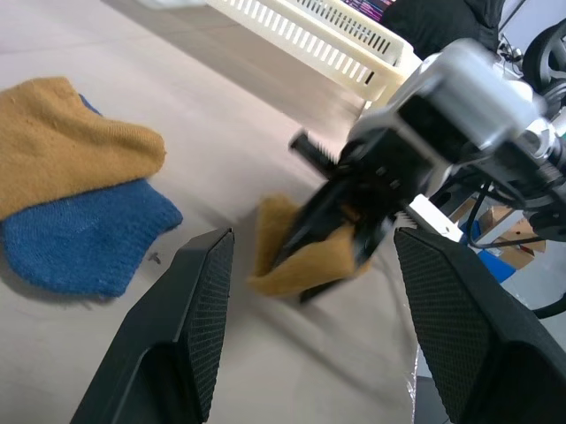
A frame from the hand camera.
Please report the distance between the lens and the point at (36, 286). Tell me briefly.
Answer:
The range from the camera to the point at (36, 286) is 0.162 m.
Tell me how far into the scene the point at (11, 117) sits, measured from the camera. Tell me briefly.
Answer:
In this image, the depth of the point at (11, 117) is roughly 0.197 m.
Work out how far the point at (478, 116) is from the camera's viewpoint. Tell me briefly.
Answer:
The depth of the point at (478, 116) is 0.132 m.
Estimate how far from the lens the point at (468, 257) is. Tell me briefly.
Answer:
From the viewpoint of this photo, the point at (468, 257) is 0.075 m away.
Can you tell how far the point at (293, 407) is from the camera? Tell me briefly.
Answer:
Looking through the camera, the point at (293, 407) is about 0.174 m away.
